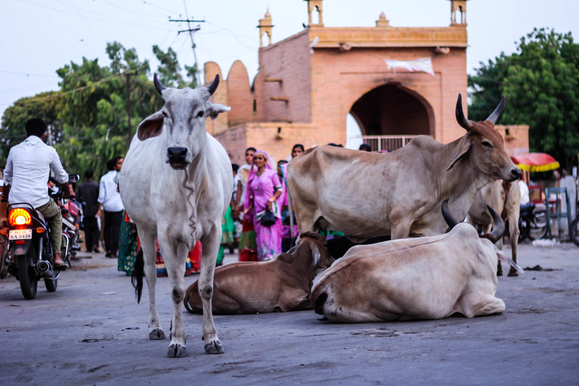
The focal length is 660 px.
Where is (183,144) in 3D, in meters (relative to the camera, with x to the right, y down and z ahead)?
(-0.67, -0.31, 4.16)

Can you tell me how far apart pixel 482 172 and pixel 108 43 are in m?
35.3

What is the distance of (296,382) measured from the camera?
3.39 meters

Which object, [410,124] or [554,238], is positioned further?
[410,124]

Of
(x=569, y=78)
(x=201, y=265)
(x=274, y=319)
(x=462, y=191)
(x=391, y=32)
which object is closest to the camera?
(x=201, y=265)

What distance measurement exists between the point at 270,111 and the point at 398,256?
26.4 m

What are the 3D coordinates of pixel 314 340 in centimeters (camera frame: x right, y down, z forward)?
(17, 102, 454)

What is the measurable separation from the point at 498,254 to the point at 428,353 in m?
2.23

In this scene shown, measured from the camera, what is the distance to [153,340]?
4.88 metres

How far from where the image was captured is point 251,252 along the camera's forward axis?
10.3 meters

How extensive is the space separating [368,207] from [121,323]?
3.05m

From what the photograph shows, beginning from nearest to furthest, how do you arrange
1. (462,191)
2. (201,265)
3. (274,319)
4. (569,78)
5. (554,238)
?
1. (201,265)
2. (274,319)
3. (462,191)
4. (554,238)
5. (569,78)

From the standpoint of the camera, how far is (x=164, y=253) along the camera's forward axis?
452cm

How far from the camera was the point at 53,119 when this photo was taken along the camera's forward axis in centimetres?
4525

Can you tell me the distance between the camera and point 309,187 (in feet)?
26.7

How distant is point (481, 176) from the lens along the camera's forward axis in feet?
22.9

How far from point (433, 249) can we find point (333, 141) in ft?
68.9

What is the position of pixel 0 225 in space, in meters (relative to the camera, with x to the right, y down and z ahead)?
(-3.70, 0.41, 8.41)

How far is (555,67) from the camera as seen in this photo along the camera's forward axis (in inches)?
1411

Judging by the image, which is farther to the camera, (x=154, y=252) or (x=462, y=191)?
(x=462, y=191)

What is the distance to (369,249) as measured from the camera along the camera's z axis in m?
5.38

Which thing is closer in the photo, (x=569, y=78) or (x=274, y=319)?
(x=274, y=319)

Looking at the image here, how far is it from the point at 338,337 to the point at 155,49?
121 feet
